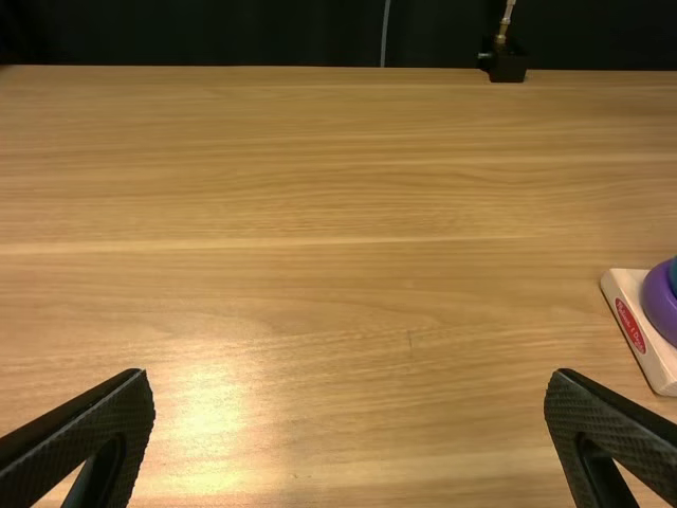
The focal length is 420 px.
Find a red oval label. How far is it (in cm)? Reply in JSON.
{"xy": [626, 318], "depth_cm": 25.1}
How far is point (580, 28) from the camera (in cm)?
56.6
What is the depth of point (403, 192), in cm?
35.8
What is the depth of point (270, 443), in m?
0.201
